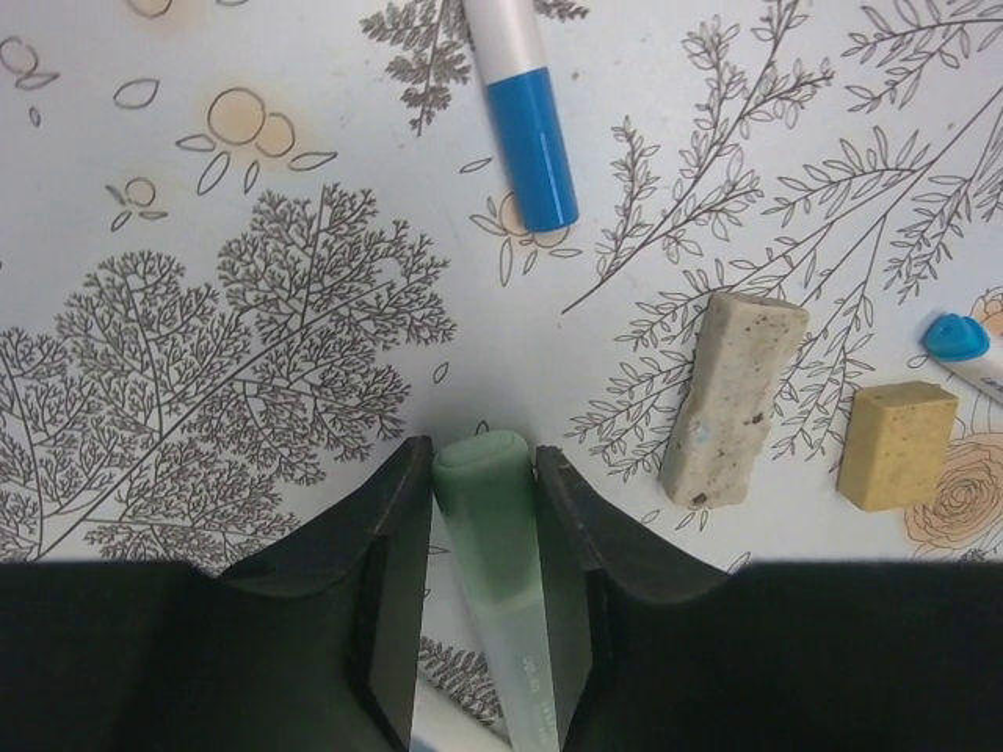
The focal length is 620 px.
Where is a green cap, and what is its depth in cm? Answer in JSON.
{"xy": [481, 473], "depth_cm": 13.6}
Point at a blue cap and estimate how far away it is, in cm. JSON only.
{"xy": [524, 108], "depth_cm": 11.7}
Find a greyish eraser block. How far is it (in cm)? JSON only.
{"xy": [749, 337], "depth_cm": 14.1}
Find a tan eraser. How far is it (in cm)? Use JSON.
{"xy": [900, 422], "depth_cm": 15.6}
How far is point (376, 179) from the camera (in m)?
0.126
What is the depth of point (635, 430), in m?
0.159
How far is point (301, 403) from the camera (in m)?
0.142
